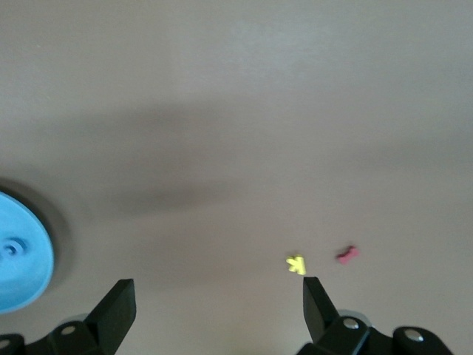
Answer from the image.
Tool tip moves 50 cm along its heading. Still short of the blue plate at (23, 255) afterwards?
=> No.
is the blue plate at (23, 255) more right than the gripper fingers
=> No.
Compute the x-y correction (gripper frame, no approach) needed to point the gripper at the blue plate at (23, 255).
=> 29.2 cm left, 7.6 cm down.
